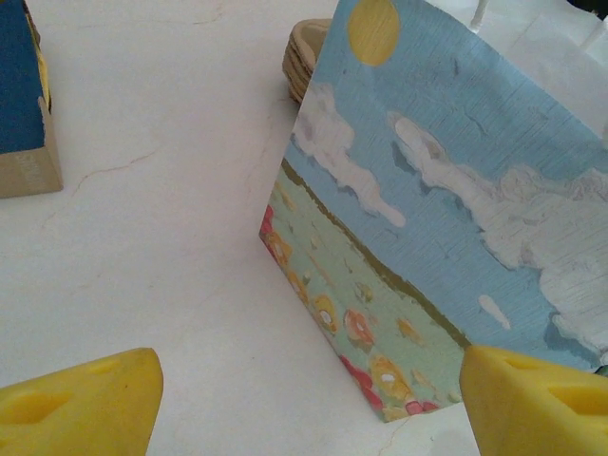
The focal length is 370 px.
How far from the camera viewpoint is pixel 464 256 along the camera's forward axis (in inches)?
7.56

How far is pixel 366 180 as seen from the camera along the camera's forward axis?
221mm

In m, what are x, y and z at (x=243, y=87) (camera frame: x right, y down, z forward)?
(-0.080, -0.182, 0.487)

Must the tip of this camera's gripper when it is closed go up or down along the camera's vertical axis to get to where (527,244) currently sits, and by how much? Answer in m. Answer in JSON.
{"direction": "up", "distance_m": 0.027}

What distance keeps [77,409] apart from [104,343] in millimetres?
261

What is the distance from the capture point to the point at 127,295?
0.313m

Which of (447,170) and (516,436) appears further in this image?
(447,170)

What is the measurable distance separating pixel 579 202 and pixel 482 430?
0.341 ft

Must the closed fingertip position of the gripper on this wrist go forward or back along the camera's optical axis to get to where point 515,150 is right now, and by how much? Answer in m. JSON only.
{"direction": "forward", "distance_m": 0.058}

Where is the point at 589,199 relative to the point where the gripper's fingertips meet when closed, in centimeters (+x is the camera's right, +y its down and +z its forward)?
(10.6, -4.5, 4.6)

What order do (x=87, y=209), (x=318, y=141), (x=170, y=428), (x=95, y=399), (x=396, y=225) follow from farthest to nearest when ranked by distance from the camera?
(x=87, y=209) → (x=170, y=428) → (x=318, y=141) → (x=396, y=225) → (x=95, y=399)

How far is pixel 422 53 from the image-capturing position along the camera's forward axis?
0.164 m

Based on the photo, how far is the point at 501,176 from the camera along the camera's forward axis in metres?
0.160

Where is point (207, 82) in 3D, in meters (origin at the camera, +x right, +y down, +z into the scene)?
(-0.123, -0.184, 0.471)

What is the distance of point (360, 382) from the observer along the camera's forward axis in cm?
32.6

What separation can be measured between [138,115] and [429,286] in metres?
0.358

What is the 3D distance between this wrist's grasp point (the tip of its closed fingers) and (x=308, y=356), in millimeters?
255

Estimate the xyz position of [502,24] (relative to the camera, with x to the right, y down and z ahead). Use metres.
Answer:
(0.116, -0.119, 0.217)

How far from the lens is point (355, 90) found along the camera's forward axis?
200mm

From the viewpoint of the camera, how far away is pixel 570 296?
162 millimetres

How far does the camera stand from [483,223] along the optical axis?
6.94 inches

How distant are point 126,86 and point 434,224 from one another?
391mm

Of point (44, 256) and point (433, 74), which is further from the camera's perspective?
point (44, 256)

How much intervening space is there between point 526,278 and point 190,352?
0.251 meters

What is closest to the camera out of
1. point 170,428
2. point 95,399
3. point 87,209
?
point 95,399

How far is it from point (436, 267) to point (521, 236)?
0.052 meters

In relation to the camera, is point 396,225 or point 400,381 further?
point 400,381
